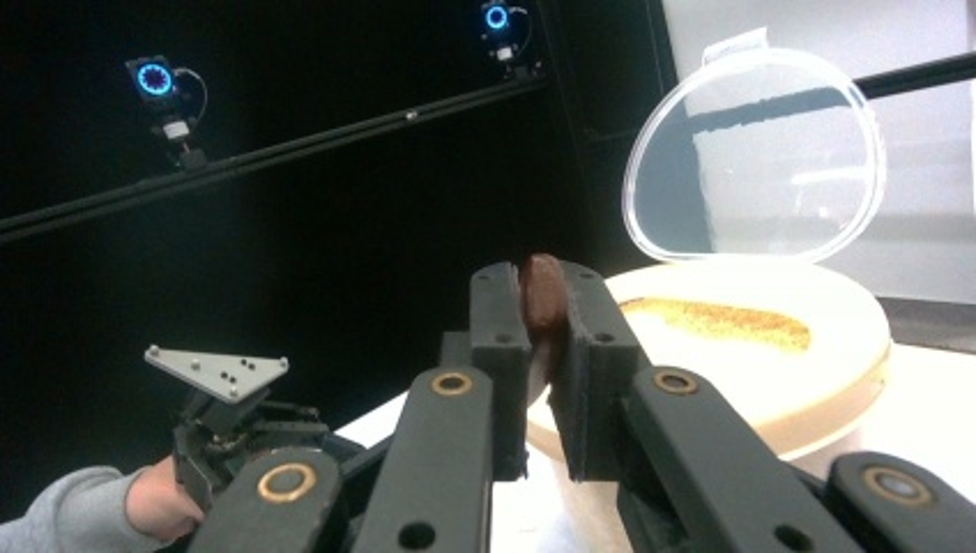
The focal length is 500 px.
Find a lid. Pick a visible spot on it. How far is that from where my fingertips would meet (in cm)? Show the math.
Where the fingertips would meet: at (526, 305), depth ≈ 11.2 cm
Lid: at (753, 180), depth ≈ 30.1 cm
Forward = object depth - fingertip depth = 30.1 - 11.2 = 18.9 cm
Right of the fingertips ≈ 15.3 cm
Down from the fingertips ≈ -6.4 cm
Total distance = √(forward² + right² + down²) = √(18.9² + 15.3² + (-6.4)²) = 25.1 cm
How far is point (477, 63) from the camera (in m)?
1.456
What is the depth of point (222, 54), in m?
1.084
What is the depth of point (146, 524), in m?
0.380
